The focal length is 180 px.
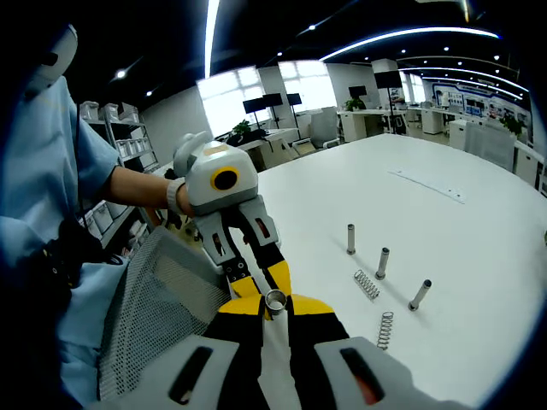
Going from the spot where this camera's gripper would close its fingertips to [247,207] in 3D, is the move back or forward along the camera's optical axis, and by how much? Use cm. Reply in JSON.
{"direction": "forward", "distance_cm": 7.8}

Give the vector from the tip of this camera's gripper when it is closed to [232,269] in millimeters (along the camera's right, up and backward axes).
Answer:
(-47, 7, -36)

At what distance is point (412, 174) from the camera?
46.7 centimetres

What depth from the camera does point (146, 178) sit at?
9.57 inches

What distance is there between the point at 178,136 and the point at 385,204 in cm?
479.0

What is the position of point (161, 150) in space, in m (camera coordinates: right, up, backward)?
(-2.993, 1.571, -3.775)

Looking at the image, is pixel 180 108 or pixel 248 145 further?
pixel 180 108

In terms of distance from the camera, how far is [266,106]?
155.12 inches

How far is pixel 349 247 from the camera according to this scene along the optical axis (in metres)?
0.293

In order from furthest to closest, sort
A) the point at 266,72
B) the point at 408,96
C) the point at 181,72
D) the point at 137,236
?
the point at 408,96, the point at 266,72, the point at 181,72, the point at 137,236

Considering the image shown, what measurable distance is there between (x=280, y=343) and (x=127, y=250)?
187.5 centimetres

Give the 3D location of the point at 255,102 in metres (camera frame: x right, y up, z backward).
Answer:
(-0.510, 2.641, -3.798)

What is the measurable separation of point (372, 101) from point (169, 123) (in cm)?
621.4

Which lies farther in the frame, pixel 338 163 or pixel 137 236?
pixel 137 236

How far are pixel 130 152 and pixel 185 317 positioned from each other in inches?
102.41

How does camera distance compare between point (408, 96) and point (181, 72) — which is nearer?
point (181, 72)

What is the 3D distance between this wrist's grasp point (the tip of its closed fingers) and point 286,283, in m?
0.036

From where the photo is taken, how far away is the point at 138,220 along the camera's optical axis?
68.07 inches

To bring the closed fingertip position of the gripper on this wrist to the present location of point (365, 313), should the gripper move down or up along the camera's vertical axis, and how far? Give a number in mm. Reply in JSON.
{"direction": "down", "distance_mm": 80}

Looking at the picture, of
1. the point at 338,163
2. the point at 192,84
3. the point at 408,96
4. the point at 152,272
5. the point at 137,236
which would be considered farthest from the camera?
the point at 408,96

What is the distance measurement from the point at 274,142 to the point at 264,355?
278.8 centimetres

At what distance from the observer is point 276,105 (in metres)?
4.042

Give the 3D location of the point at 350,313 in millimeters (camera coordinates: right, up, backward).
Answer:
(103, -141, -207)

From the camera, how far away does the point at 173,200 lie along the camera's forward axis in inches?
9.12

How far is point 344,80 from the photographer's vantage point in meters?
4.282

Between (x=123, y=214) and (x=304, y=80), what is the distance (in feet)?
17.159

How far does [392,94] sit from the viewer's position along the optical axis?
309.1cm
